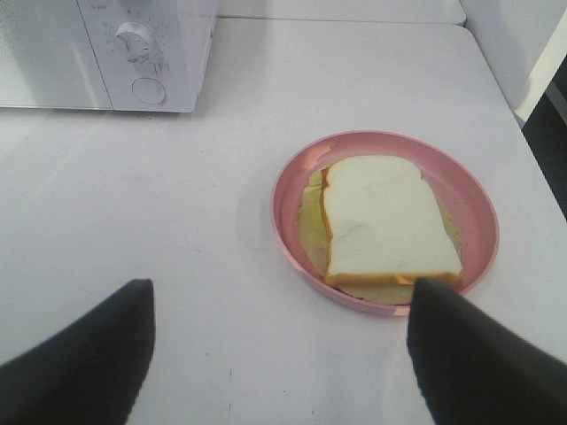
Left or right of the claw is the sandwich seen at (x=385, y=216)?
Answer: right
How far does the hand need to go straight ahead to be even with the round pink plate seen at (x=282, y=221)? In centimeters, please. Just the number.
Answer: 28.7
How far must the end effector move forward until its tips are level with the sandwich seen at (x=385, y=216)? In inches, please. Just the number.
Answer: 9.8
